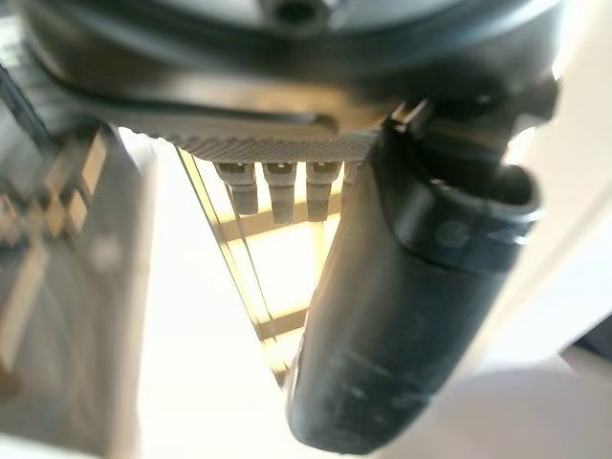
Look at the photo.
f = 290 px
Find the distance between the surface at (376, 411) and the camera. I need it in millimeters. 72 mm.
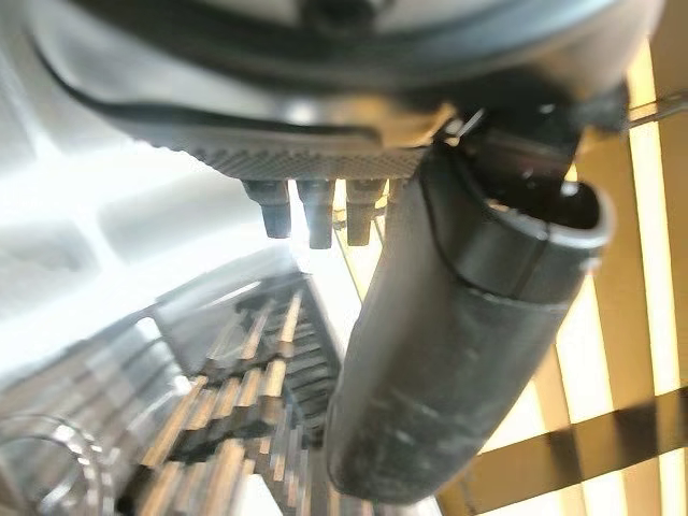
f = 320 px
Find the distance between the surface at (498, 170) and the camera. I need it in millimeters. 54 mm.
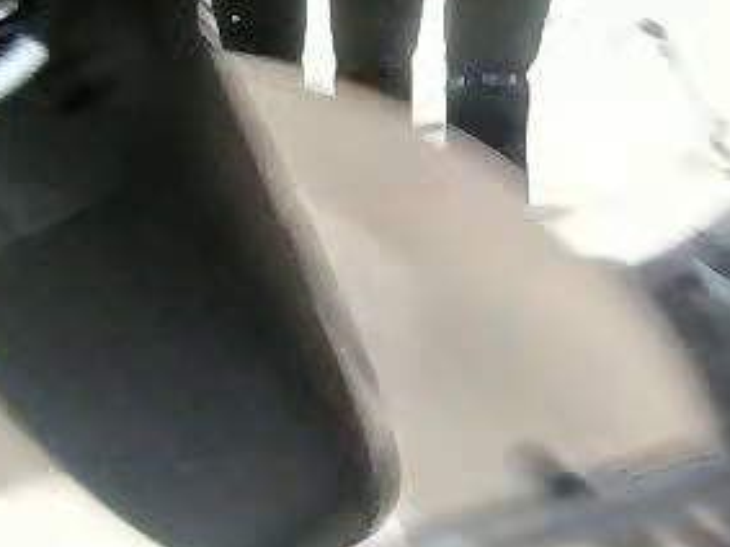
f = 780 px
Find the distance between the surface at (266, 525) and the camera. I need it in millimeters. 93 mm.
